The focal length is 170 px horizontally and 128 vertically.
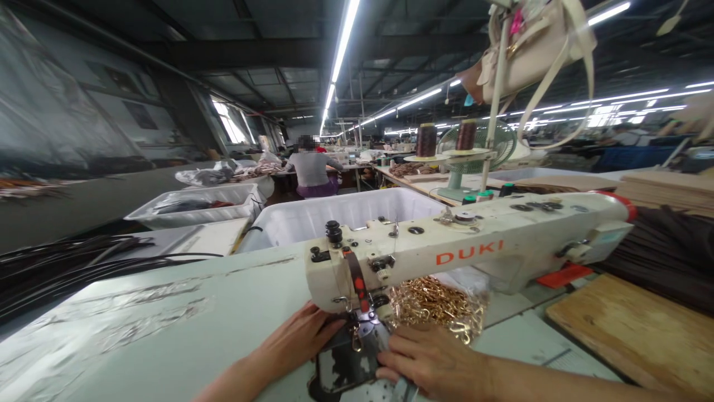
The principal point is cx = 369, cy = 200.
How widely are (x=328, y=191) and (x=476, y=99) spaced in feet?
5.30

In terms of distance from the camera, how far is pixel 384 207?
51.83 inches

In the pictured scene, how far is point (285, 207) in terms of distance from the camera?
3.594ft

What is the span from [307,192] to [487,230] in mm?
1772

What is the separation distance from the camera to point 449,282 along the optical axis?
1.047ft

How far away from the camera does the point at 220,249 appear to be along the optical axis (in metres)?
0.60

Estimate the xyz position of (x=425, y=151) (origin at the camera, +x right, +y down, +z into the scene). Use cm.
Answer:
(15.2, -17.6, 47.1)

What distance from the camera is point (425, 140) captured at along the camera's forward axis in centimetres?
45.7

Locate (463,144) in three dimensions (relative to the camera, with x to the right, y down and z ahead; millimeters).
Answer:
(273, -213, 501)

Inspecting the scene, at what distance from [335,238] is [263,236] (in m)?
0.73

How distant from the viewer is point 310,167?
163.7cm

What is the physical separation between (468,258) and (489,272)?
0.16 m

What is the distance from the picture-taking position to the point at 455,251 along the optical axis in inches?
8.72

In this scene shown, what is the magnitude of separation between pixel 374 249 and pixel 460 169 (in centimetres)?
91.3

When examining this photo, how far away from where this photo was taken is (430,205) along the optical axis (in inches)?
42.32

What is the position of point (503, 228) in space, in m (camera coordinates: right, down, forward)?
(0.186, 0.052, 0.239)

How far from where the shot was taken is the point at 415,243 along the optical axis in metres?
0.21
